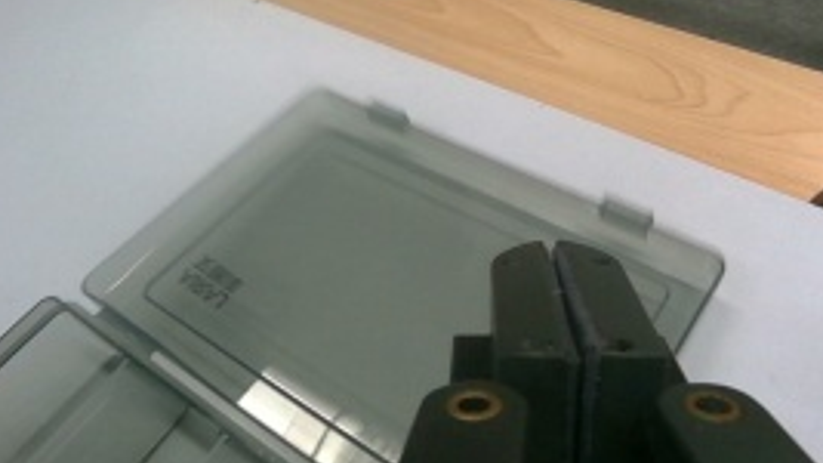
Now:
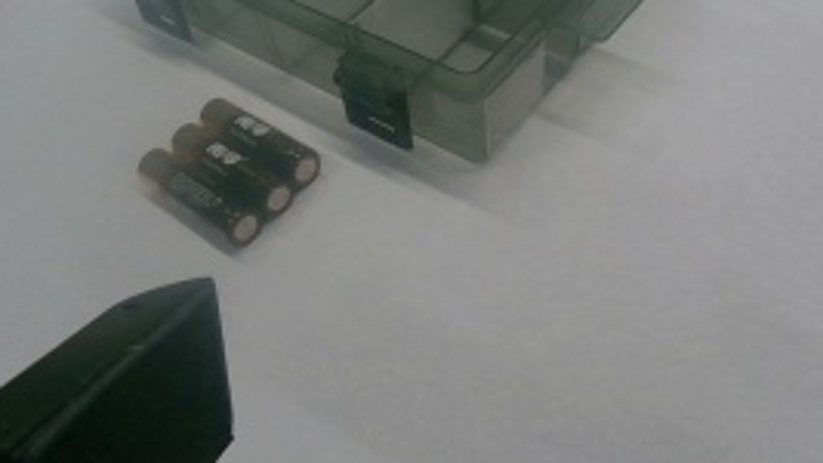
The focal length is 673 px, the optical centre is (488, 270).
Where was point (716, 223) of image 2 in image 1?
out of view
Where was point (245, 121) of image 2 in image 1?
out of view
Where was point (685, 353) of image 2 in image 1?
out of view
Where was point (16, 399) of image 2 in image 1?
on the gripper
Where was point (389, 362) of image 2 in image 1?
out of view
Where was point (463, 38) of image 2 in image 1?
out of view
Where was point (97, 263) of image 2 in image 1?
out of view
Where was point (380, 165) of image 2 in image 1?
out of view
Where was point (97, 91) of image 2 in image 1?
out of view
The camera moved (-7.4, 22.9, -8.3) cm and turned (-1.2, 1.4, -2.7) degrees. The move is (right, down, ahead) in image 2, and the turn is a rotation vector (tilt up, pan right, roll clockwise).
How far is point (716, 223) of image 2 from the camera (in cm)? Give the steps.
In image 1: out of view, so can't triangulate
Estimated depth ≈ 21.5 cm
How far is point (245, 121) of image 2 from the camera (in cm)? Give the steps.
In image 1: out of view, so can't triangulate
Estimated depth ≈ 23.5 cm
